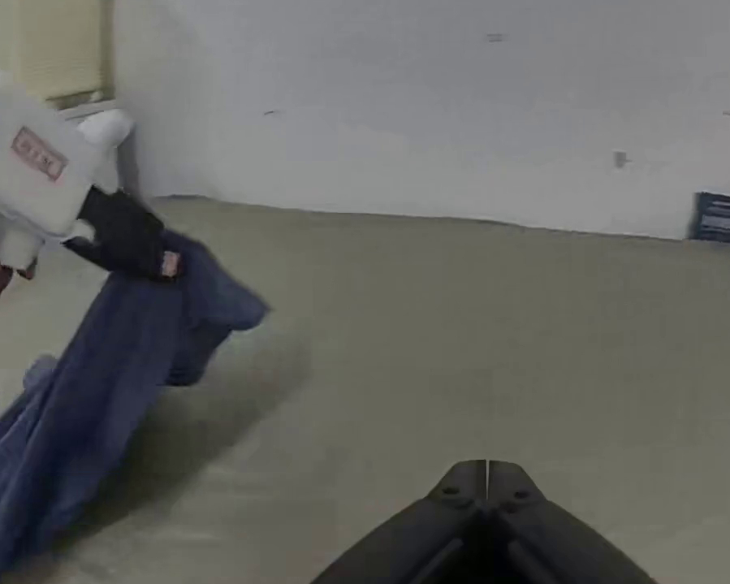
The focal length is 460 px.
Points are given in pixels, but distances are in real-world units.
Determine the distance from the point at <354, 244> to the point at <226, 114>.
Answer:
The distance is about 69.9 cm.
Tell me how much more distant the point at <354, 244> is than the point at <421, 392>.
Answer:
47.6 cm.
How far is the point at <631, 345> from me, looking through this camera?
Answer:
I'd estimate 56.1 cm.
